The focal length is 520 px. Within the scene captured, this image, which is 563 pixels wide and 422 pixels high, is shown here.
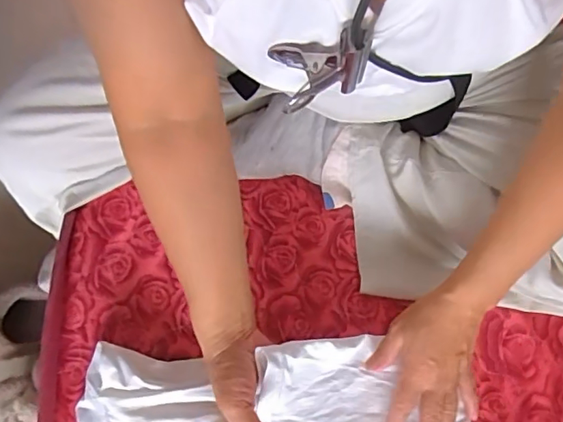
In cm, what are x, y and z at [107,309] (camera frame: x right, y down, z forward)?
(-18.4, 10.7, 57.0)

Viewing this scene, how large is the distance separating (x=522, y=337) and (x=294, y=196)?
0.985 ft

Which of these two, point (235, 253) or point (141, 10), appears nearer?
point (141, 10)

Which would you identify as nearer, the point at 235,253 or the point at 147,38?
the point at 147,38

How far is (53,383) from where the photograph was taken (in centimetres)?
55.2

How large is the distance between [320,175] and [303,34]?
25.2 centimetres

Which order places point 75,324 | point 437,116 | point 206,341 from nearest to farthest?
1. point 206,341
2. point 437,116
3. point 75,324

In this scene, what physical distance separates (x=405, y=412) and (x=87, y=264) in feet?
1.224

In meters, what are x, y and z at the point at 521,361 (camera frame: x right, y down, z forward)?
(0.257, 0.162, 0.525)

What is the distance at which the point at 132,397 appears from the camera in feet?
1.686

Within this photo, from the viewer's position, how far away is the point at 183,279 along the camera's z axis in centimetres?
45.3

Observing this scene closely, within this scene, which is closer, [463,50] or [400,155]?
[463,50]

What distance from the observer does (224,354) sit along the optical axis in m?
0.458

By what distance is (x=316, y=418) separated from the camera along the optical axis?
0.495 metres

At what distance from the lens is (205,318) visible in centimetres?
45.7

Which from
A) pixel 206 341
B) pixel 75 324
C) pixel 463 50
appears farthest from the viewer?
pixel 75 324

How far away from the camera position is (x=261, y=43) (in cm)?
35.5

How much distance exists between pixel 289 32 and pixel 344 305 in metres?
0.316

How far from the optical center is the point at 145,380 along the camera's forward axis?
0.519m

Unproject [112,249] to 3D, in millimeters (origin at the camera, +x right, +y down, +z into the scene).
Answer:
(-184, 44, 594)

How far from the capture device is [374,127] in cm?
56.0

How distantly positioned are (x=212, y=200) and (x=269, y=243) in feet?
0.542

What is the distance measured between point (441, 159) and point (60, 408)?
0.466 metres
